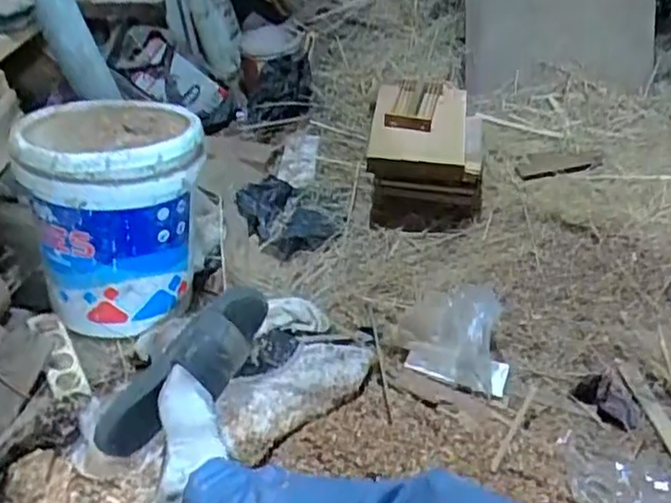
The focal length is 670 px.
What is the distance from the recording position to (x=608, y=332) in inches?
45.43

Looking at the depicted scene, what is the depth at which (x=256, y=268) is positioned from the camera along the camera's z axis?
1305 mm

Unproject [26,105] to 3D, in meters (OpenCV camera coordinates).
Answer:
(-0.563, -0.266, 1.212)

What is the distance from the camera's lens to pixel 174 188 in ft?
3.403

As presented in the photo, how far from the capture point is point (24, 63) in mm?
1154

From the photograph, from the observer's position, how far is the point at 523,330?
3.803 feet

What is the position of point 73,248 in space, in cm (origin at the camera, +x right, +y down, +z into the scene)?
(-40.9, -0.4, 104.2)

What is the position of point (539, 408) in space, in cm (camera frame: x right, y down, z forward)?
(31.4, 24.2, 102.4)

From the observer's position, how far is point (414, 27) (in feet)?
5.842

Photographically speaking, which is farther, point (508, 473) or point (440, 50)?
point (440, 50)

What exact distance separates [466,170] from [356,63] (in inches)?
23.15

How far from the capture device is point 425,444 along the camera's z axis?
0.971m

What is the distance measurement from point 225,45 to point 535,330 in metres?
1.165

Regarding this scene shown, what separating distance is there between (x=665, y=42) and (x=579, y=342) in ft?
4.948

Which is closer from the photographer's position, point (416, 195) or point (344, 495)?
point (344, 495)

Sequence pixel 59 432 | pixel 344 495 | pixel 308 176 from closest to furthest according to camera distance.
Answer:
1. pixel 344 495
2. pixel 59 432
3. pixel 308 176

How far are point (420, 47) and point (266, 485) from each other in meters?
1.366

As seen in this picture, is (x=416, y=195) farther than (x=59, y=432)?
Yes

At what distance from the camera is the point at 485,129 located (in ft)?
5.311

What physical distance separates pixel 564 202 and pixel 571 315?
0.381 metres

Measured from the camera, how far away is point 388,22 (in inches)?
71.37

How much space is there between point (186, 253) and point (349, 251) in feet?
1.106

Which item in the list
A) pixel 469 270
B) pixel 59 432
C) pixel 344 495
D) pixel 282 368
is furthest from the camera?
pixel 469 270
